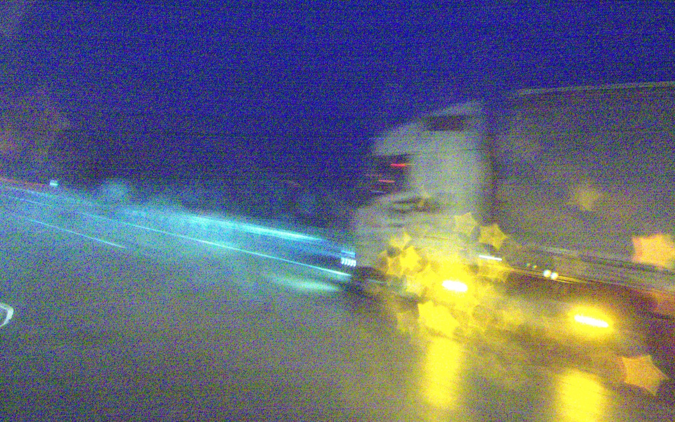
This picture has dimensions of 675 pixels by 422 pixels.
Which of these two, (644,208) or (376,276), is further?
(376,276)

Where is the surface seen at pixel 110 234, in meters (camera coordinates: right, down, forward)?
(-8.08, 0.47, 12.28)

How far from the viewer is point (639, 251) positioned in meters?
4.82

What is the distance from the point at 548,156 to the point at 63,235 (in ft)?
42.2

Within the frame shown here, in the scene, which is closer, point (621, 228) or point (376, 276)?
point (621, 228)

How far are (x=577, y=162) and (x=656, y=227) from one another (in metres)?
1.30

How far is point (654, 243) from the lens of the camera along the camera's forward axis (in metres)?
4.77

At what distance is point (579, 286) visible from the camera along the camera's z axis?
5159 mm

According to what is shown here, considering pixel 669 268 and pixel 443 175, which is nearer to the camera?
pixel 669 268

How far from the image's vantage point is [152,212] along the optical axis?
21354mm

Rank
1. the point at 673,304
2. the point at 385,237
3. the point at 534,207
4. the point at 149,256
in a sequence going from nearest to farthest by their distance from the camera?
1. the point at 673,304
2. the point at 534,207
3. the point at 385,237
4. the point at 149,256

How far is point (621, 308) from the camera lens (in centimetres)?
496

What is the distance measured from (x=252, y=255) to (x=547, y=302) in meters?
9.26

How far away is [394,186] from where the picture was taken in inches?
267

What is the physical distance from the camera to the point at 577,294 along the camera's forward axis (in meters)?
5.22

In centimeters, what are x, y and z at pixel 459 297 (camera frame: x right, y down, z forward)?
(209, 128, 601)

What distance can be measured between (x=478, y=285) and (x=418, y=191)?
1936 millimetres

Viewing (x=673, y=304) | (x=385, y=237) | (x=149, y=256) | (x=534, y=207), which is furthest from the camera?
(x=149, y=256)

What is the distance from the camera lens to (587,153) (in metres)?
5.21

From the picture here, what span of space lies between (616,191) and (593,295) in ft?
4.90

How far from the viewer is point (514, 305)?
5.60 m

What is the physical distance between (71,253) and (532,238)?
9529 millimetres

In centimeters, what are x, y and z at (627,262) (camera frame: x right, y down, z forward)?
(408, 57, 492)
